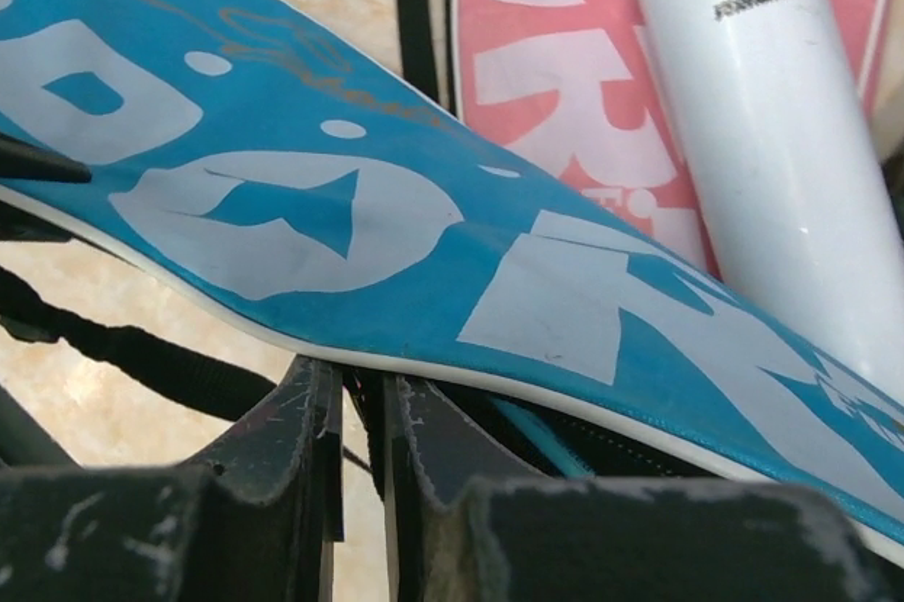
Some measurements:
Q: After spinning the image half a turn, is the white tube on the right-hand side?
A: no
Q: In the camera's view, shifting the gripper which way, right or left, would narrow the sideways gap to the white tube?
A: right
